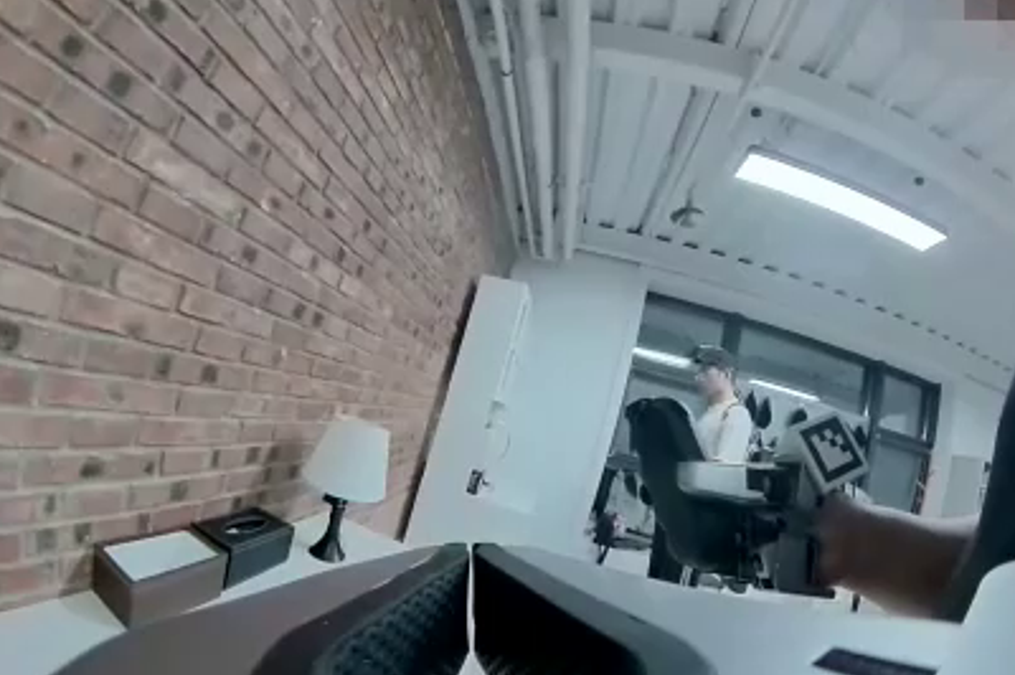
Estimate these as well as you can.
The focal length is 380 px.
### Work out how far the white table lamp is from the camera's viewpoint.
Depth: 0.874 m.

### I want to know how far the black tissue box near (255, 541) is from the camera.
Estimated at 0.686 m.

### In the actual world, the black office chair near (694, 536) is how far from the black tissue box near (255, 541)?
Somewhere around 0.781 m.

